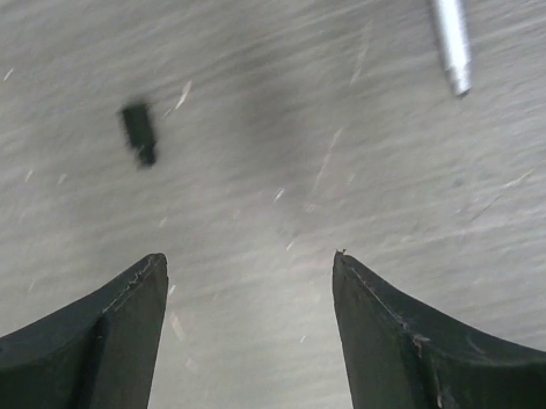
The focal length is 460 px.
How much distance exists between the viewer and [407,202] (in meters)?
0.236

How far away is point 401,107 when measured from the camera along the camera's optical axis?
8.87 inches

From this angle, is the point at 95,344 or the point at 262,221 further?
the point at 262,221

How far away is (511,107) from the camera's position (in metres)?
0.219

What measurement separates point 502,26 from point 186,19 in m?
0.150

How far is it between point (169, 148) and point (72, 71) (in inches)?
2.65

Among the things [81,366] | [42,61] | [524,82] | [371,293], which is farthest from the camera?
[42,61]

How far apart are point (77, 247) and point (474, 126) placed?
0.748ft

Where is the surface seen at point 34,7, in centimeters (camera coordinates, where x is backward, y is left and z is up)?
(-23.5, 12.7, 10.5)

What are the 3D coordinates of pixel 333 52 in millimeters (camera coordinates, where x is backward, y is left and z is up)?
(-223, -29, 74)

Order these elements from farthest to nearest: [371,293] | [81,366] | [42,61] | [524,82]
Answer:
[42,61], [524,82], [371,293], [81,366]

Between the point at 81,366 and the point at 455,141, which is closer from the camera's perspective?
the point at 81,366

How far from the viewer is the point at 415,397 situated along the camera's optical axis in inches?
2.90

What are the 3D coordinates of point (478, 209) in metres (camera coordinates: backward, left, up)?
(-0.233, -0.103, -0.002)

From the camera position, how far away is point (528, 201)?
229mm

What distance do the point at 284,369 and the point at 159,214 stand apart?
117 millimetres

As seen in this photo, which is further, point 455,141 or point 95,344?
point 455,141

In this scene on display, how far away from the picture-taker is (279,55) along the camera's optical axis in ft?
0.742

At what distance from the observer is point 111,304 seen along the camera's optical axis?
0.321 ft

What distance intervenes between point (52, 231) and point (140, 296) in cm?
18.1

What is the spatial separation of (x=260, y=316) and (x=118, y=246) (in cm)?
9.2

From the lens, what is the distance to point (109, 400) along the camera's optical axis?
0.090m

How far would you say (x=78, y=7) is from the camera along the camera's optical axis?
0.762 ft
